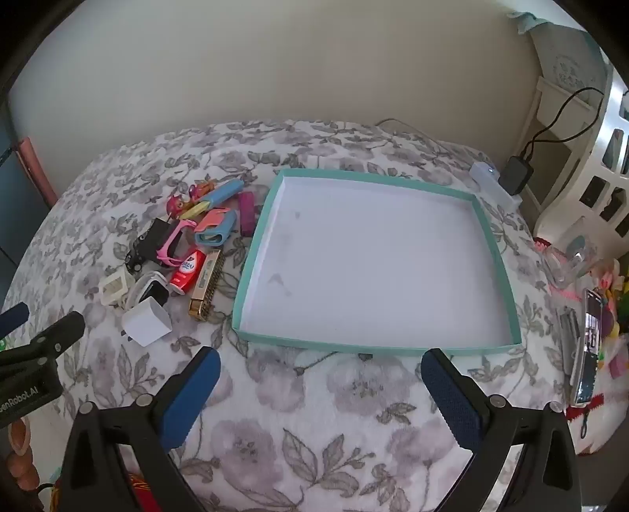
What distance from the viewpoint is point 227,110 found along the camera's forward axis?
0.523 m

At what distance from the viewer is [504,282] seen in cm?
22.4

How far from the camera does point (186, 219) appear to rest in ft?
0.917

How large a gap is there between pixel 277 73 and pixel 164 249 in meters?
0.475

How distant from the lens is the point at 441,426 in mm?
160

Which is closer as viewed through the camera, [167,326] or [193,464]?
[193,464]

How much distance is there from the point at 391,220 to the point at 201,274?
0.789 feet

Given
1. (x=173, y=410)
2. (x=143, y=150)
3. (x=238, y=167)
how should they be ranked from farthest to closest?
(x=143, y=150), (x=238, y=167), (x=173, y=410)

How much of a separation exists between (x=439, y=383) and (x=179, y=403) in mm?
96

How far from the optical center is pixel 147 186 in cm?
39.1

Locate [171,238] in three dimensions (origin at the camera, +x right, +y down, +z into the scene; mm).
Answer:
(-163, -24, 242)

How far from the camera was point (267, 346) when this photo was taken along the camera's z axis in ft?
0.705

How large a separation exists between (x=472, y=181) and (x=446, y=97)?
0.232 meters

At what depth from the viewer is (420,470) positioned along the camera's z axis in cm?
13.6

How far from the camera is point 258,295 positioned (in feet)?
0.803

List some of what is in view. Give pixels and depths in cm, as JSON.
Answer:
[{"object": "teal-rimmed tray", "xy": [251, 252], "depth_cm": 24.5}]

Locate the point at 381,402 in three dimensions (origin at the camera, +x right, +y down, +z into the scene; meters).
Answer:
(0.059, 0.128, 0.181)

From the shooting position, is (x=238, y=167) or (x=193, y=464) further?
(x=238, y=167)
